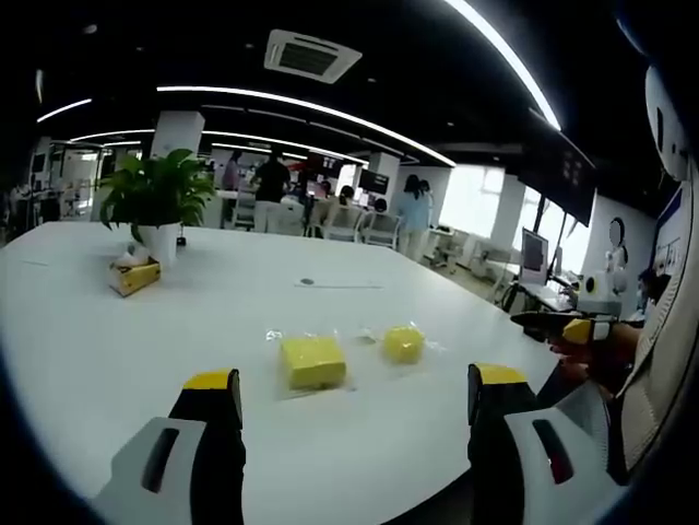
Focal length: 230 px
Query: Point to a round block.
Result: x=404, y=342
Query: Which is farther away in this picture, the spot at pixel x=215, y=151 or the spot at pixel x=509, y=351?
Result: Comparing how far the spot at pixel x=215, y=151 and the spot at pixel x=509, y=351 are from the camera, the farther is the spot at pixel x=215, y=151.
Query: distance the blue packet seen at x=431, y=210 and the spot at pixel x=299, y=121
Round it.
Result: I can't answer that: there isn't a blue packet in the photo.
